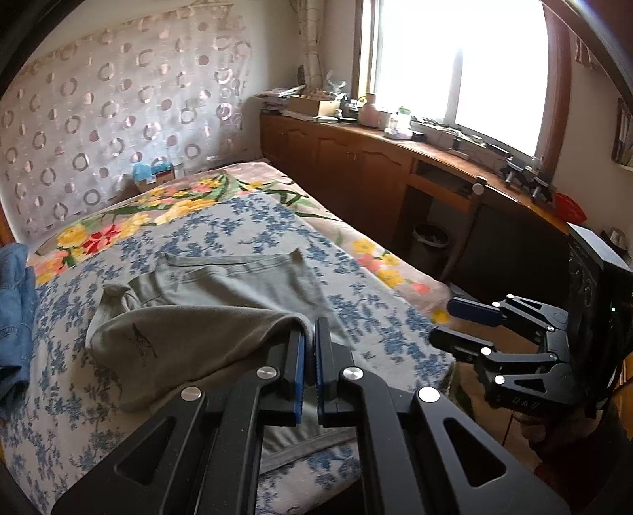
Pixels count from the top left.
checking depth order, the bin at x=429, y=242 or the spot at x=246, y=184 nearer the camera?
The spot at x=246, y=184 is in front.
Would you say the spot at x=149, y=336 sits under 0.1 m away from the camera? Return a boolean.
false
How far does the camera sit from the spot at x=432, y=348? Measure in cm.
Depth: 25.0 cm.
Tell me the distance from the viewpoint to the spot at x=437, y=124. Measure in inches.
Roughly 49.5 in.
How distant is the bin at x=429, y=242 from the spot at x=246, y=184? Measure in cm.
It comes to 114.0 cm.
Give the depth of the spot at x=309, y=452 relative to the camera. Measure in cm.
Roughly 16.7 cm from the viewpoint.
